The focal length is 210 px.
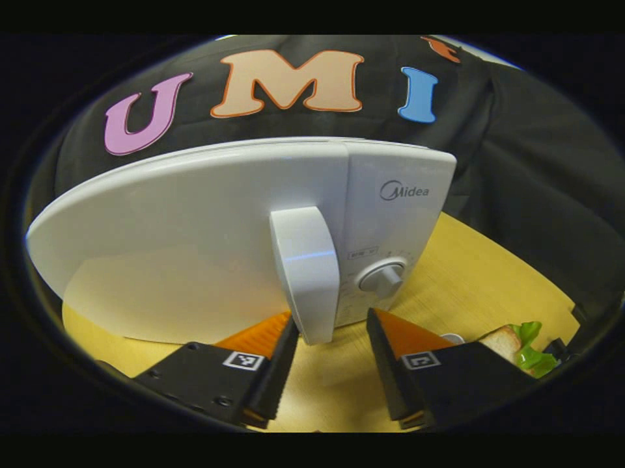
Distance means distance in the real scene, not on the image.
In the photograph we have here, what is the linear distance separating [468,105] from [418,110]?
0.191m

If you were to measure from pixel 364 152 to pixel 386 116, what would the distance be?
0.521 metres

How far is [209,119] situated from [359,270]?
1.572 ft

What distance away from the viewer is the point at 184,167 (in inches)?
3.12

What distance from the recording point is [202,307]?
137 millimetres

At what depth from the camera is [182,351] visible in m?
0.067

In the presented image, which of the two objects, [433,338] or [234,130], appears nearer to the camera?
[433,338]

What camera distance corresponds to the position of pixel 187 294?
0.127 m

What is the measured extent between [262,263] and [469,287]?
0.344m

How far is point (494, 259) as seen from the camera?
31.7 cm

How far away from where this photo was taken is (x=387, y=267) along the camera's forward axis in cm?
15.0

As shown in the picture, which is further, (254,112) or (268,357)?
(254,112)

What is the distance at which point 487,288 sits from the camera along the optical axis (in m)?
0.255

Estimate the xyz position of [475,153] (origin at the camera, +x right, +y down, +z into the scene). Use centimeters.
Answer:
(62.3, -36.6, 56.8)

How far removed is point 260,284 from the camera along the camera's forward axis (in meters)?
0.132

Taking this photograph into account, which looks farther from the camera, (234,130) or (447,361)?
(234,130)

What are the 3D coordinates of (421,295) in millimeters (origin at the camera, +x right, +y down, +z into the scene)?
(174, 113, 289)

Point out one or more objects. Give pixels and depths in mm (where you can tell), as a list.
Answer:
- closed microwave oven [229, 227]: 104 mm
- table [470, 273]: 299 mm
- sandwich [519, 344]
